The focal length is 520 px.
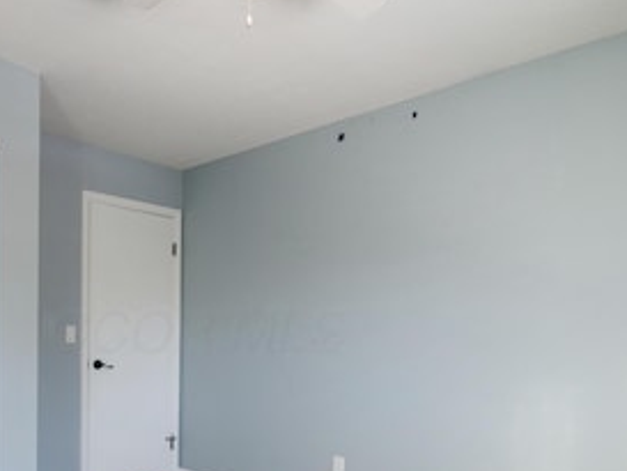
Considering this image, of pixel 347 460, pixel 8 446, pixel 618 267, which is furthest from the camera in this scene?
pixel 347 460

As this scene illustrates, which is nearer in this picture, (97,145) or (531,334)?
(531,334)

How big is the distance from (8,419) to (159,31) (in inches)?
73.3

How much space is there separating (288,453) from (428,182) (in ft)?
6.06

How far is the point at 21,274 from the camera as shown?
226 centimetres

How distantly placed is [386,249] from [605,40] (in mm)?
1267

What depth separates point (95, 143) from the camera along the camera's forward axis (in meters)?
3.53

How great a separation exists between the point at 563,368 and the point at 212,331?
222 cm

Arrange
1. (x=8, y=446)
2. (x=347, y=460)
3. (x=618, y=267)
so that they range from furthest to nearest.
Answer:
(x=347, y=460) → (x=618, y=267) → (x=8, y=446)

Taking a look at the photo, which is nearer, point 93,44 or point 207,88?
point 93,44

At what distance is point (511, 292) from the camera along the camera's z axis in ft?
9.18

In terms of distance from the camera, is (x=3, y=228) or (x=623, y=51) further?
(x=623, y=51)

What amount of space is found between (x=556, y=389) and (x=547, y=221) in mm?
773

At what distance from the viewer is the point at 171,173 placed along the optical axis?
4125mm

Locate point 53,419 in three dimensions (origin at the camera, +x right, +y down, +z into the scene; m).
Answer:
(-1.71, 1.20, 3.01)

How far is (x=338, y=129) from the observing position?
11.4 ft

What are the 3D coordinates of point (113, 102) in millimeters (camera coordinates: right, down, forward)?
(-1144, -729, 2914)

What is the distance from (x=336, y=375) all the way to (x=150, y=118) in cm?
192

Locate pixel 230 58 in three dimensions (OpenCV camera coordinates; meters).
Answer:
(-0.43, -0.79, 2.58)

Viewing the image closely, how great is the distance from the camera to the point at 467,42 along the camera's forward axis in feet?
8.80

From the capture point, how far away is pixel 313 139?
3.58 meters

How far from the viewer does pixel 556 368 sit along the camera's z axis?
2.63 m

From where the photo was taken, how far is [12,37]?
2.21 m
